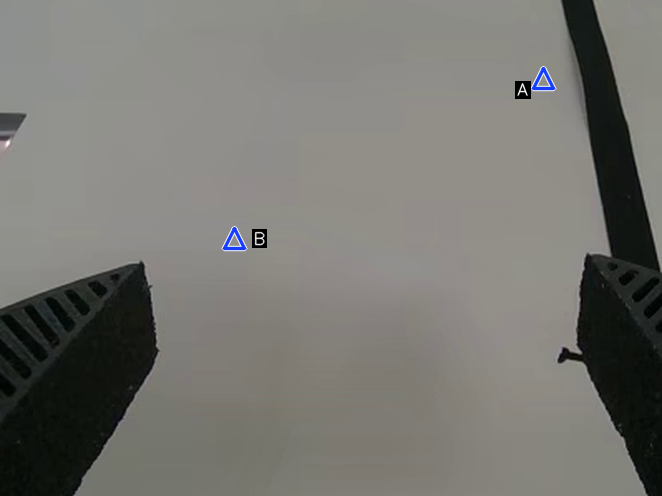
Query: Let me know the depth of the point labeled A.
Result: 16.8 in
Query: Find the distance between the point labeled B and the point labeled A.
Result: 9.1 in
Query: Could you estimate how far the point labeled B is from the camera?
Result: 14.1 in
